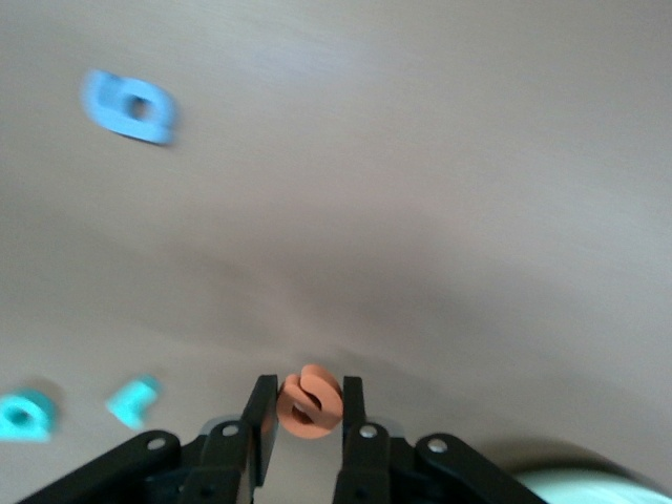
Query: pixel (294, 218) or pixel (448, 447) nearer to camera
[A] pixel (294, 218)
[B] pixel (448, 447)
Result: [B] pixel (448, 447)
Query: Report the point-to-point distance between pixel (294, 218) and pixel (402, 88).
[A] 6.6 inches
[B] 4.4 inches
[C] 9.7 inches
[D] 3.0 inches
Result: [D] 3.0 inches
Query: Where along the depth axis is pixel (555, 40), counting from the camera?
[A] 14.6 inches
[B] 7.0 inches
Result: [B] 7.0 inches
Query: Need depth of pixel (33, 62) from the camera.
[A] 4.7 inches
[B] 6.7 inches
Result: [B] 6.7 inches
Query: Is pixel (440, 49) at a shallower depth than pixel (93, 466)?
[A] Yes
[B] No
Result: [B] No
